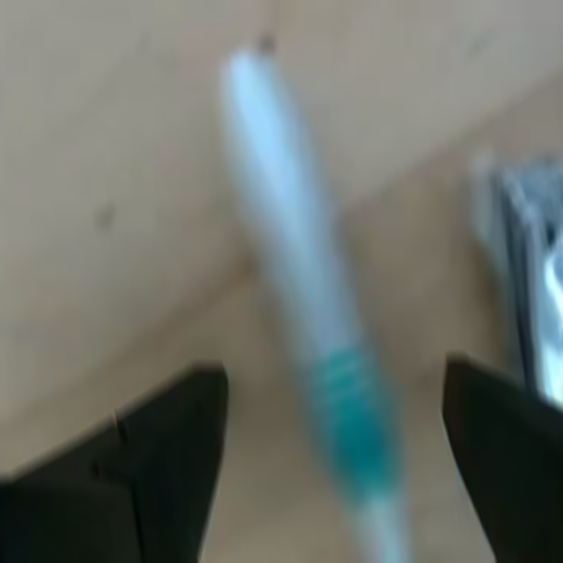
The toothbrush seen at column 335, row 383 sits 0.4 inches from the gripper's fingertips.
